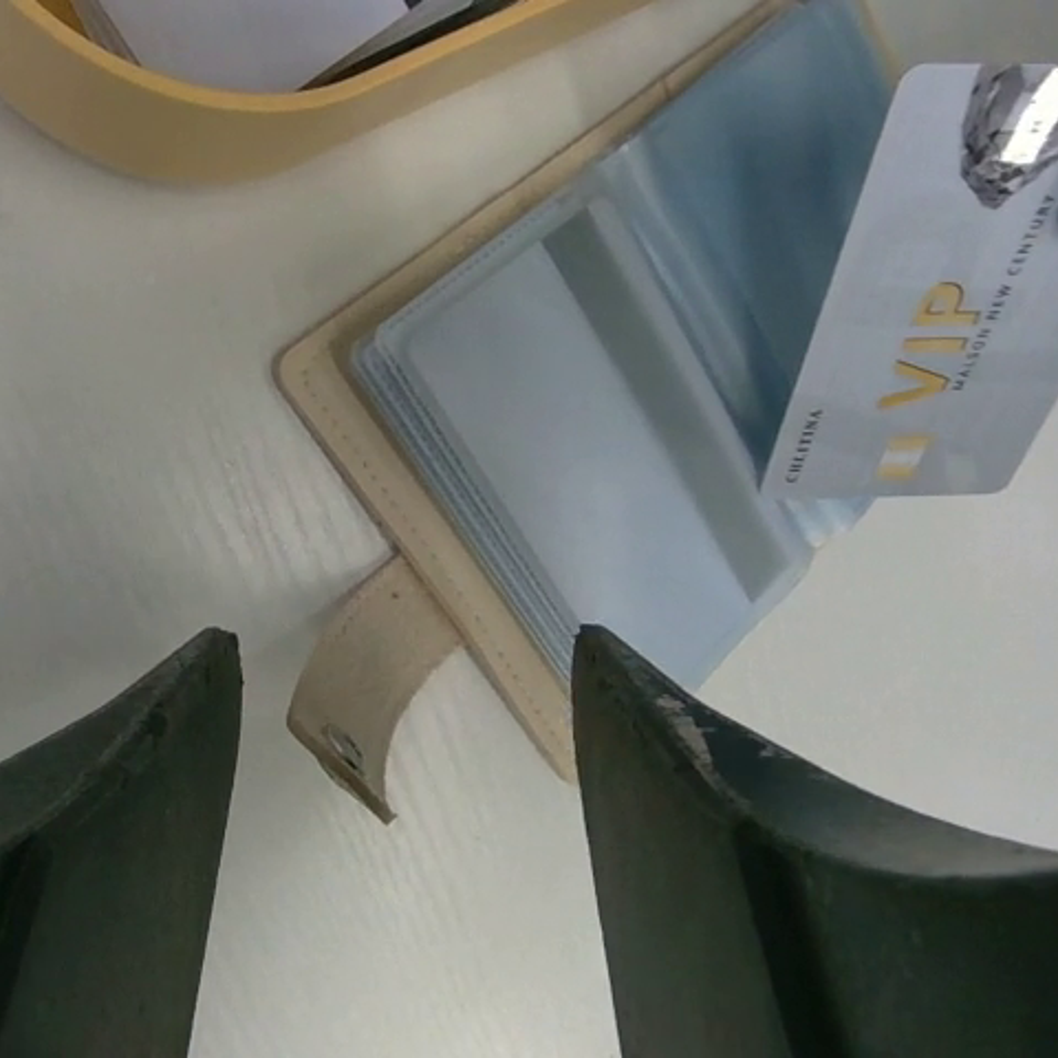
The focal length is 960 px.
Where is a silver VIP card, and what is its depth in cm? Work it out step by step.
Pixel: (968, 298)
Edge pixels: (903, 495), (1054, 67)
Size in pixels = sqrt((1054 - 903)^2 + (495 - 67)^2) = 454 px
Physical size ≈ 8.2 cm
Depth = focal length * physical size / size in pixels = 960 * 8.2 / 454 = 17.3 cm
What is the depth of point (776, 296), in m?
0.20
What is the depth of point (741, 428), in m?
0.19
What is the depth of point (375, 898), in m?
0.17
